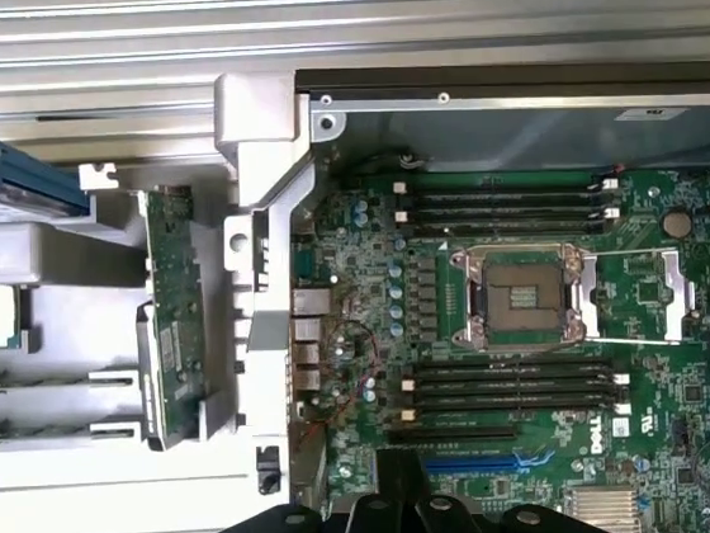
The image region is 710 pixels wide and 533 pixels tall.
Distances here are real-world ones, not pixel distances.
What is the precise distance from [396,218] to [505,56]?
6.34 inches

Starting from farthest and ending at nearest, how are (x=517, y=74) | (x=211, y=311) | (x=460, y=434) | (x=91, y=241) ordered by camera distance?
(x=211, y=311), (x=460, y=434), (x=91, y=241), (x=517, y=74)

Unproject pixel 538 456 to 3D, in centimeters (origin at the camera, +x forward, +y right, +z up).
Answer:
(35.0, 13.1, -13.5)

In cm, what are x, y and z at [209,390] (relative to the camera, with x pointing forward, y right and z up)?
(35.9, -10.5, -8.9)

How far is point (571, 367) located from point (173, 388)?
0.889 ft

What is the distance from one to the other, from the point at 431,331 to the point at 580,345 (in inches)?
4.27

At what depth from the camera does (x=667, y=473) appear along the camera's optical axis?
0.349m

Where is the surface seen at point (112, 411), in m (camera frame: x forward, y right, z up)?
(0.365, -0.179, -0.107)

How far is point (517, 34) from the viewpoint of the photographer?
0.386 metres

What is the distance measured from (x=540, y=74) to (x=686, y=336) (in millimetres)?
252

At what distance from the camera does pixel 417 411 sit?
345 millimetres

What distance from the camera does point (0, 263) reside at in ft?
0.768

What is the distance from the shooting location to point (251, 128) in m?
0.213

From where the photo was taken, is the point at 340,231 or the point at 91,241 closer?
the point at 91,241

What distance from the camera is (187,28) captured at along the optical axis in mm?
392

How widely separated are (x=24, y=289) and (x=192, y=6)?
25.2 cm

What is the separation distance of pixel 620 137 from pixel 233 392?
31.3 centimetres

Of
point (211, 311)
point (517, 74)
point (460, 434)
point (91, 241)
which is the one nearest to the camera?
point (517, 74)

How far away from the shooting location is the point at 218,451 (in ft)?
1.220

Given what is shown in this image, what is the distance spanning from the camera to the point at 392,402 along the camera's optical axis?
1.162 feet

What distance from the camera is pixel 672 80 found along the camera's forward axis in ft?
0.695

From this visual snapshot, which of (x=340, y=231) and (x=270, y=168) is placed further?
(x=340, y=231)
